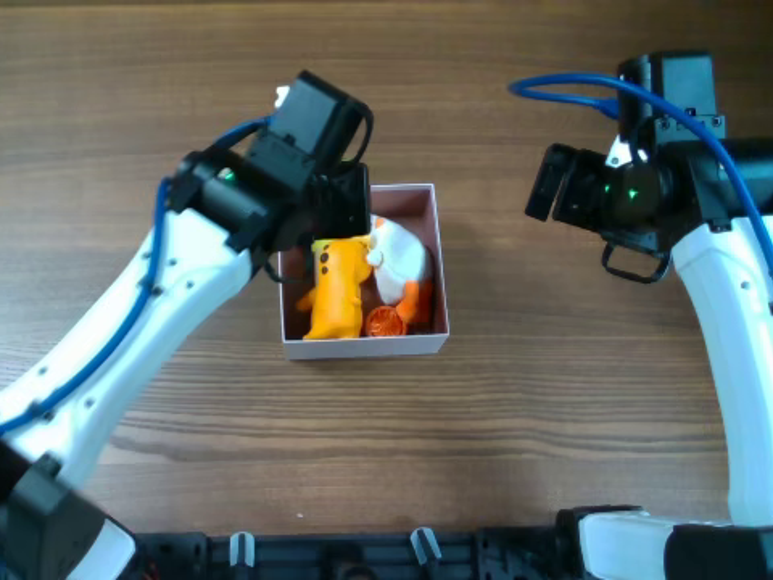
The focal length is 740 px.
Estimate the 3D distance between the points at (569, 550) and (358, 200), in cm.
39.1
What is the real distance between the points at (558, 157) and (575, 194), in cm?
4.2
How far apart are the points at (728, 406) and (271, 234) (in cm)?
30.4
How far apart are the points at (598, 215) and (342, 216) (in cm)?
21.8
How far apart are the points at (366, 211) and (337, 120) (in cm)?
12.1
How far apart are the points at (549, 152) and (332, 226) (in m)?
0.206
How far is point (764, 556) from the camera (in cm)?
38.3
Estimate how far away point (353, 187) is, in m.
0.641
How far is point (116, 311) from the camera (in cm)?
44.2
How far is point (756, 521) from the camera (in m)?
0.412
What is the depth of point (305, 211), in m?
0.517
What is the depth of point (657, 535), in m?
0.541
